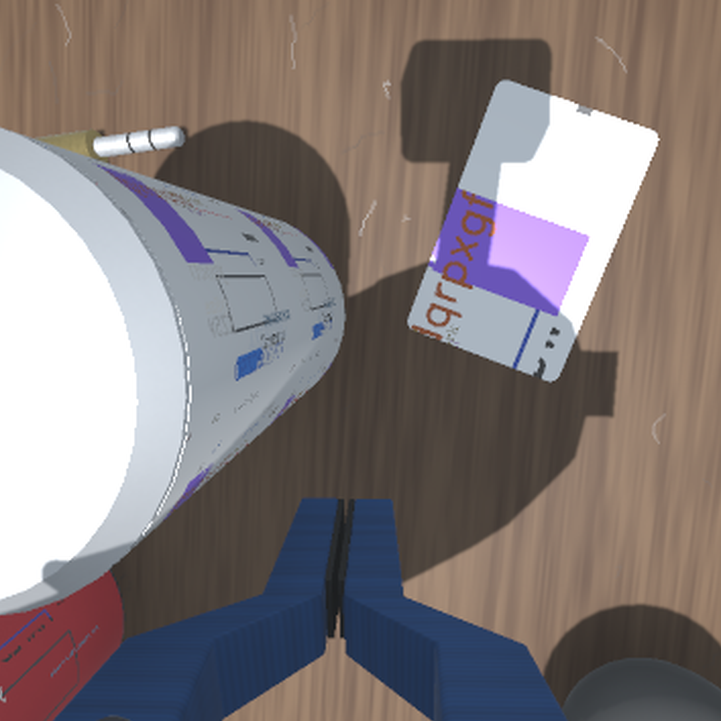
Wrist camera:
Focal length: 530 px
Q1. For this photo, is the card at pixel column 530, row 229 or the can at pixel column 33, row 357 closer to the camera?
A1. the can

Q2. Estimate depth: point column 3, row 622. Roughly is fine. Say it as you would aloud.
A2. seventeen centimetres

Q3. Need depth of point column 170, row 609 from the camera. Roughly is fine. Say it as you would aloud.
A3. twenty-one centimetres

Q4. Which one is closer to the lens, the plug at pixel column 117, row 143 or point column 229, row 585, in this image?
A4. the plug at pixel column 117, row 143

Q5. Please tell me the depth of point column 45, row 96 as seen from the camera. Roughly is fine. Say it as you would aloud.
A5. eighteen centimetres

